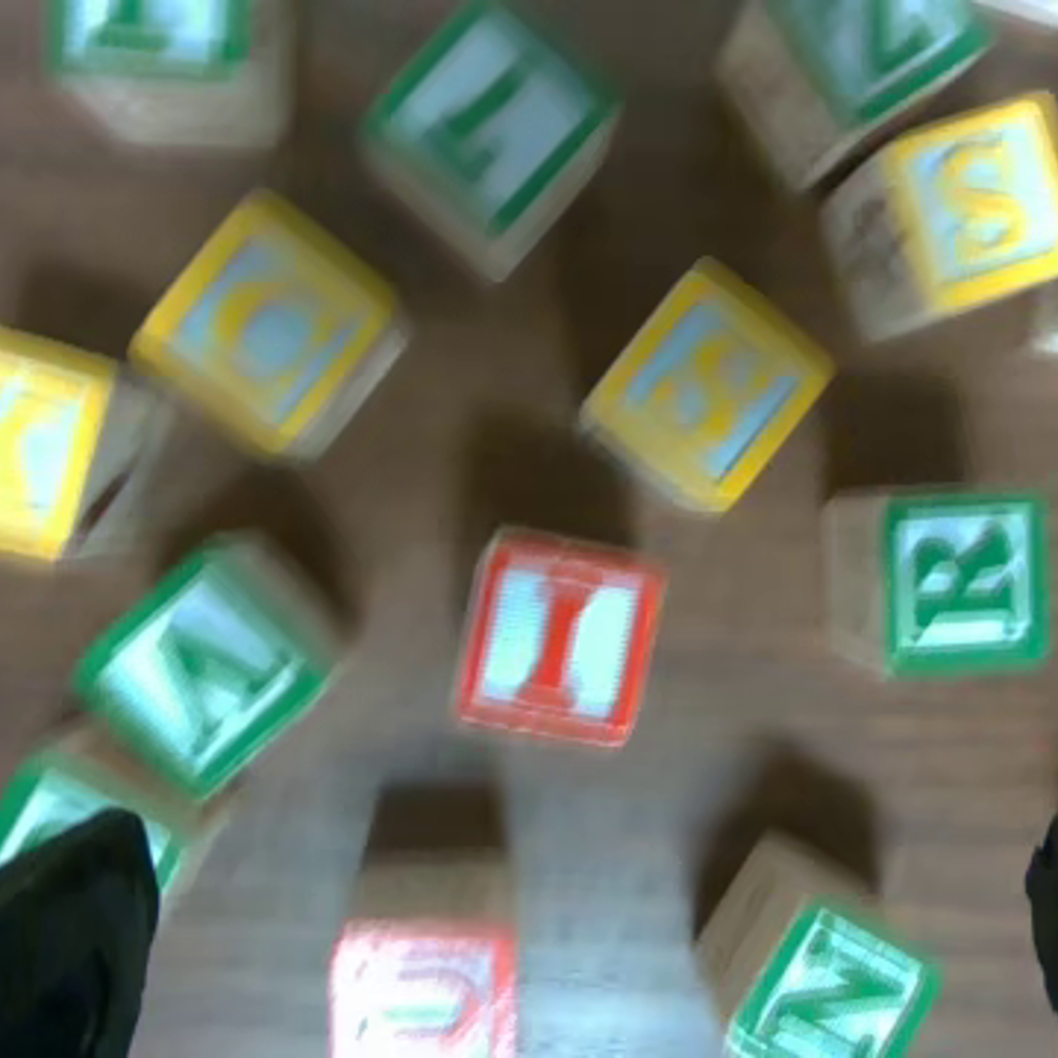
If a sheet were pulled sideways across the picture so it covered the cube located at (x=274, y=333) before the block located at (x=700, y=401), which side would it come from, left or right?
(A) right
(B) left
B
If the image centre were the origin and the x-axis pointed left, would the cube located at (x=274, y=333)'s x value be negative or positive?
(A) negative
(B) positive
B
